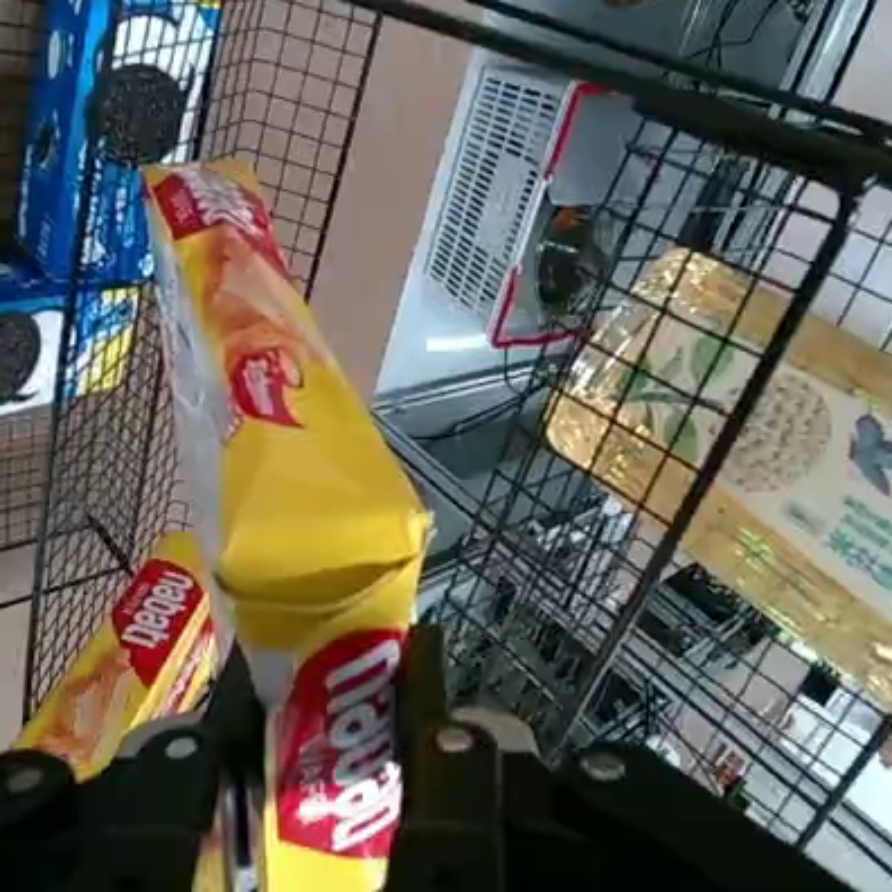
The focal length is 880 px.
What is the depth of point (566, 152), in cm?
147.0
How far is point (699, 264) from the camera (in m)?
0.194
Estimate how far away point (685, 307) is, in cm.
18.9
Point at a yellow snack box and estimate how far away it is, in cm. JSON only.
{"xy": [311, 521], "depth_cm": 11.7}
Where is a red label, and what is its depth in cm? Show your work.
Location: (156, 604)
Edges: (120, 601), (179, 634)
Size in the image = √((179 − 120)² + (634 − 601)²) = 68 px
True size ≈ 3.1 cm
Distance from the camera = focal length × true size / size in the image = 880 × 3.1 / 68 = 40.1 cm
